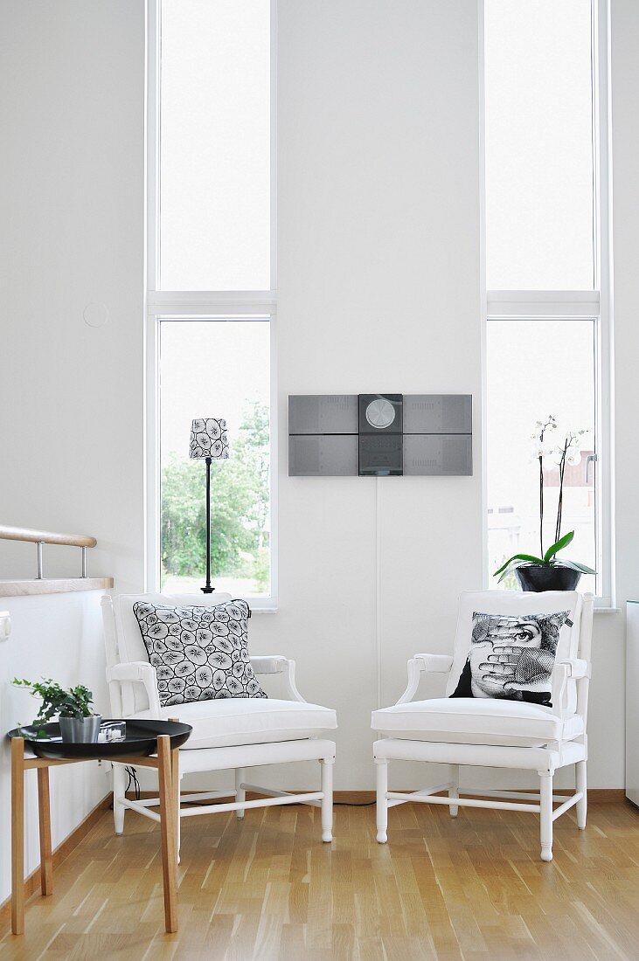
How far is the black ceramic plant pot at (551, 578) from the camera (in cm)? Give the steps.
Endpoints: (515, 576), (581, 576)
Actual span ≈ 28.8 cm
Span in the image = 581 − 515 = 66 px
Focal length ≈ 940 px
Depth = focal length × actual span ÷ span in the image = 940 × 28.8 ÷ 66 = 410.2 cm
